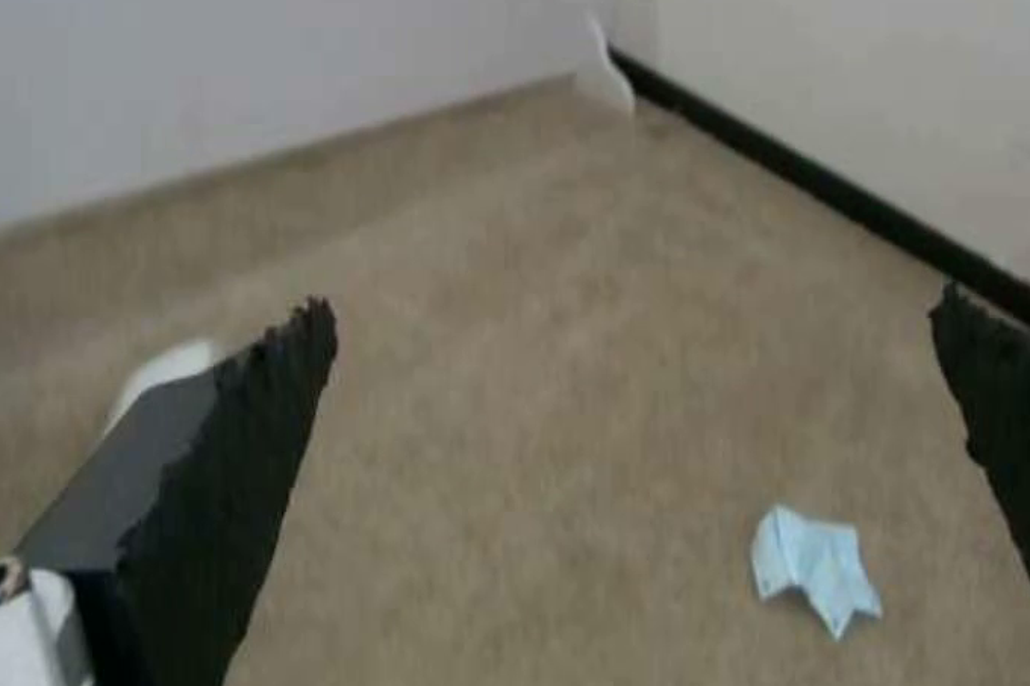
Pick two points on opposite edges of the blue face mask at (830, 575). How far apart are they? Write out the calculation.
Real span ≈ 12.4 cm
Endpoints: (754, 534), (880, 603)
Span in the image = √((880 − 754)² + (603 − 534)²) = 144 px
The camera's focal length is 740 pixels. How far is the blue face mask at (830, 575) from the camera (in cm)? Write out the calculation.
Depth = focal length × real span ÷ span in the image = 740 × 12.4 ÷ 144 = 63.7 cm
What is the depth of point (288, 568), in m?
0.545
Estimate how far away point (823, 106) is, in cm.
129.9
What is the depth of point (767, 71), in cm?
133.9
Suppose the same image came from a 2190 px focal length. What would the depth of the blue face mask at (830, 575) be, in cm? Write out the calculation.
Depth = focal length × real span ÷ span in the image = 2190 × 12.4 ÷ 144 = 188.6 cm
